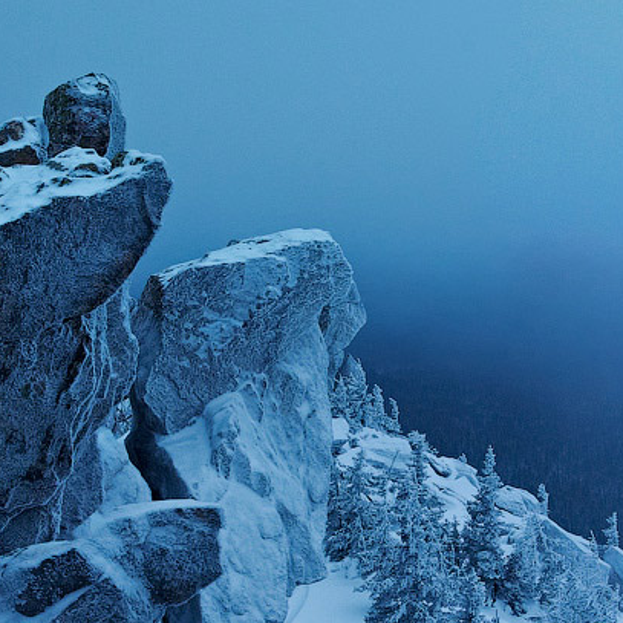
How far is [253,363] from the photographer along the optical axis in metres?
33.7

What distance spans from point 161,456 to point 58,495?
35.5 ft

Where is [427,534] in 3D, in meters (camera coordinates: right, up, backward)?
(5.52, -10.67, -32.31)

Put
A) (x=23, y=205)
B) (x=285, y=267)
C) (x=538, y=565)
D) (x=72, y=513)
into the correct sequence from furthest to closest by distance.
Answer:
(x=538, y=565) → (x=285, y=267) → (x=72, y=513) → (x=23, y=205)

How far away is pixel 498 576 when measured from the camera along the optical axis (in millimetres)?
47248

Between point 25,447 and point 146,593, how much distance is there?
416 centimetres

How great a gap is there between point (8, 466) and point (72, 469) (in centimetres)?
366

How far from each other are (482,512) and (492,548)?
2.53m

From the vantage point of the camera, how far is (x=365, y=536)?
1779 inches

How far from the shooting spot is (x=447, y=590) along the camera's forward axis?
3226 centimetres

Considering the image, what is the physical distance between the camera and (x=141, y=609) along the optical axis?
14.2 meters

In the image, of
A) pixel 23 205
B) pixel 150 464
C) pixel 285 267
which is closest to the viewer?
pixel 23 205

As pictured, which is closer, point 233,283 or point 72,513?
point 72,513

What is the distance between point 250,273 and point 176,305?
4.11 metres

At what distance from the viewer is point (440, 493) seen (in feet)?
200

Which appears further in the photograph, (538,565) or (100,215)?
(538,565)

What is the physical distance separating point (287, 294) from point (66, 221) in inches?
801

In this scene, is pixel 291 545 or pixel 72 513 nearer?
pixel 72 513

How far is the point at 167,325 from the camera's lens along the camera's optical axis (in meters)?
29.6

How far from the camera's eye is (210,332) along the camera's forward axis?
3078cm

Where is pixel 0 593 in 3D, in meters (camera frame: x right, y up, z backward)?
(-5.74, -5.24, -12.75)

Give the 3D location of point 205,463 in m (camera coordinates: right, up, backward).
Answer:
(-4.31, -6.26, -28.18)

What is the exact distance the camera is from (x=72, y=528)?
18.4 meters
